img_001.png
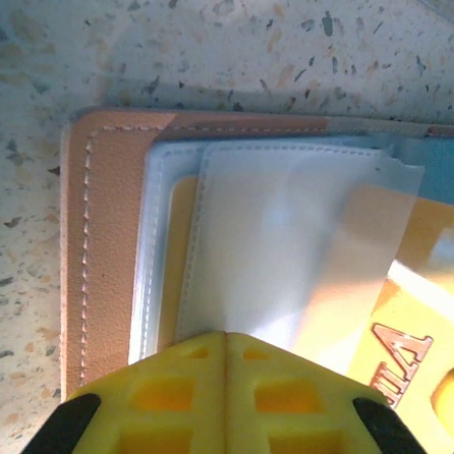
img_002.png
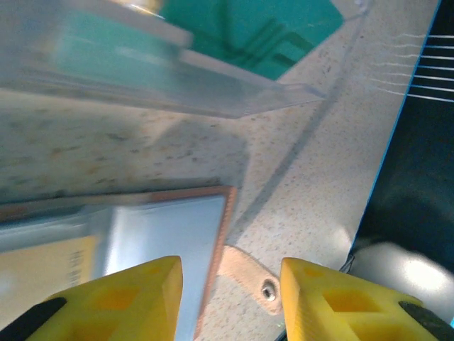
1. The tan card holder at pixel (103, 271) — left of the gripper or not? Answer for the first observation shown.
Yes
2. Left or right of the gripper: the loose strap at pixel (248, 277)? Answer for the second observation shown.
Right
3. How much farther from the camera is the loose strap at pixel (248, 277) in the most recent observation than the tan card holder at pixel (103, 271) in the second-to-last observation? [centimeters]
9.4 cm
